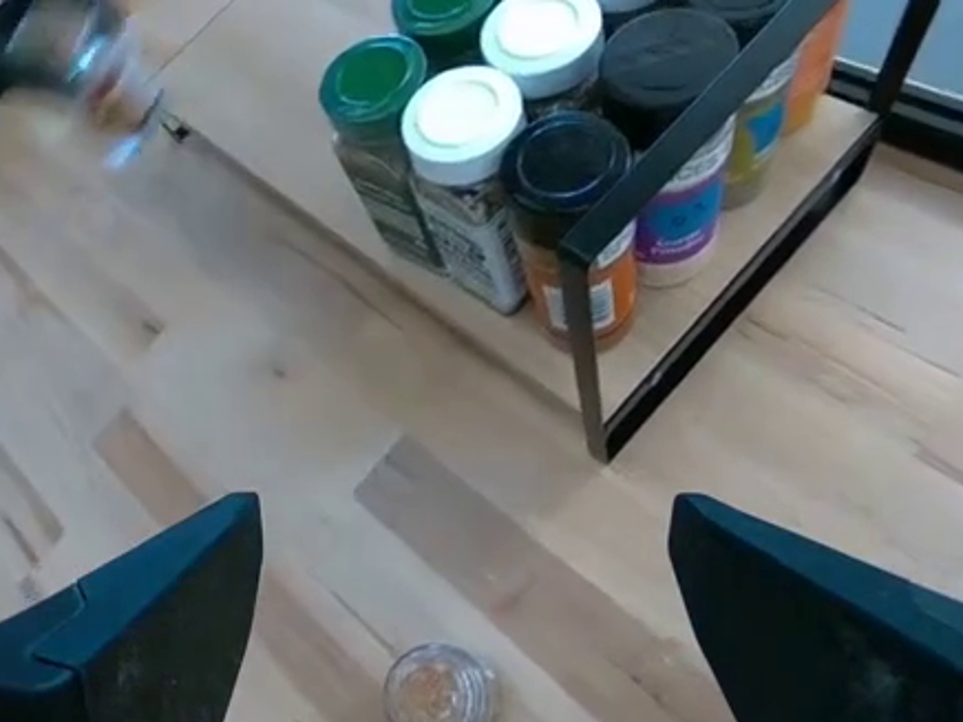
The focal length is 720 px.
### In the frame, are the jaws right or left of the small spice jar near (533, 56)?
A: left
B: right
A: left

### To back the gripper away from the green-lidded jar near (376, 73) along the image's horizontal axis, should it move left or right?
A: right
B: left
A: right

